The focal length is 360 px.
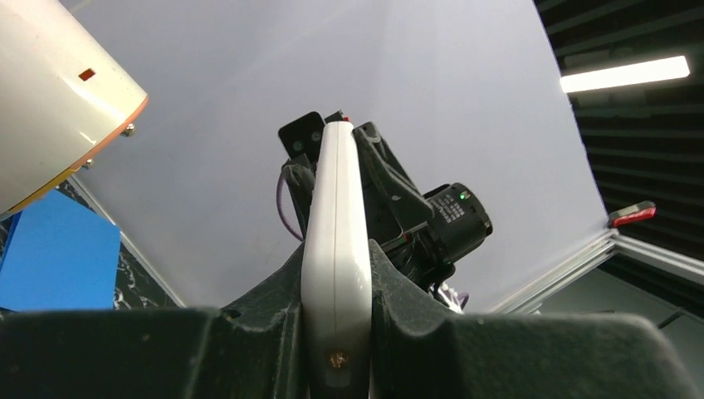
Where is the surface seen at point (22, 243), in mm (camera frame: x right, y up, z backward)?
(-429, -54, -470)

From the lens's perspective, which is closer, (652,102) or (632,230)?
(652,102)

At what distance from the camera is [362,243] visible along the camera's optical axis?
0.301 feet

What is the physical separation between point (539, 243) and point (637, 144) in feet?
7.618

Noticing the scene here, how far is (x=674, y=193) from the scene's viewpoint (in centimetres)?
257.7

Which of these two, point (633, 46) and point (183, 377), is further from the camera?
point (633, 46)

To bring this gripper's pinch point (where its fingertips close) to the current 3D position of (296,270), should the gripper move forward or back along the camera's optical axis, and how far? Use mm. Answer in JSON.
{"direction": "back", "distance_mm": 44}

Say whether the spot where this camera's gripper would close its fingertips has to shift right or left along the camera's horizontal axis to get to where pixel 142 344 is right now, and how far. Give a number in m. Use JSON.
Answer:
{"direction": "left", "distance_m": 0.016}

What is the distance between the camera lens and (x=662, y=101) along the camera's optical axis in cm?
208.9

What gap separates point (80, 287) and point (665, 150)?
10.309 feet

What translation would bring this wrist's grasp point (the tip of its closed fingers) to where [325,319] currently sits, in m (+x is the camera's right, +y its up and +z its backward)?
(-0.002, -0.008, 0.071)

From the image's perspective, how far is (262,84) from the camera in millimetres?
712

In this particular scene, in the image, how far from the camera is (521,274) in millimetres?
901

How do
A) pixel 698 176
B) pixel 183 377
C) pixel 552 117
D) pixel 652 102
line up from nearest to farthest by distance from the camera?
pixel 183 377
pixel 552 117
pixel 652 102
pixel 698 176

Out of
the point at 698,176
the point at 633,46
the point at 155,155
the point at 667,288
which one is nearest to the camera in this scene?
the point at 155,155

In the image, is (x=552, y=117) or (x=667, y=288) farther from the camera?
(x=667, y=288)

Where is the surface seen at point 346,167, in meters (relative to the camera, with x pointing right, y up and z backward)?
(0.000, 0.013, -0.130)

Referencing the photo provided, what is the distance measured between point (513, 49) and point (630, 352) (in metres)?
0.848

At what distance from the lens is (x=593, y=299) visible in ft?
11.091

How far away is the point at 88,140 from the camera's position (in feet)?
1.229

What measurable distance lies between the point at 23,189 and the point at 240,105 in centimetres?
41.4

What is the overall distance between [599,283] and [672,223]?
99.9 cm

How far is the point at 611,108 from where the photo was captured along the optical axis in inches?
94.26

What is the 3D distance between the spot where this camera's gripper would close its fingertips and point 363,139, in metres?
0.057

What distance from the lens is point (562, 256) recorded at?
904mm

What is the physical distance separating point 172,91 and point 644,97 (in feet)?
8.666

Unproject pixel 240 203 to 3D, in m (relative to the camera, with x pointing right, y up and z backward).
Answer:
(-0.224, -0.001, -0.766)
